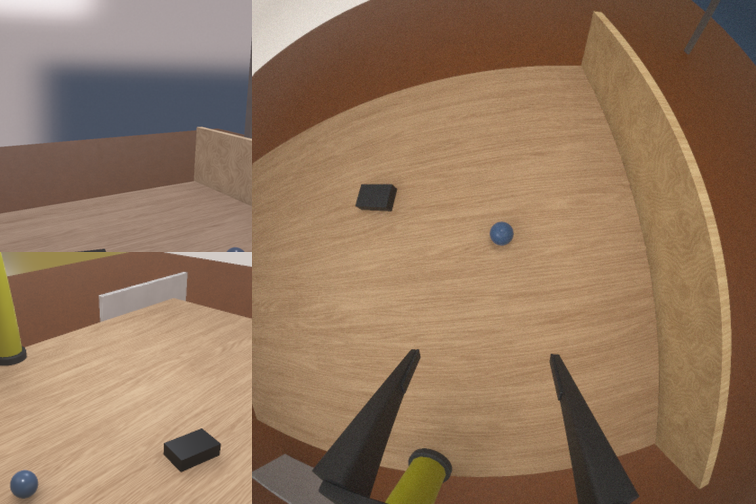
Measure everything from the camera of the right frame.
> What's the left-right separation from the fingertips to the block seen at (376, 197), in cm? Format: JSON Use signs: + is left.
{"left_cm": 23.8}
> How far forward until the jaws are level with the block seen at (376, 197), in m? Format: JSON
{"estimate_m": 0.334}
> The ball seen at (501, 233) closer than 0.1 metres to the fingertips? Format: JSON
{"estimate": false}
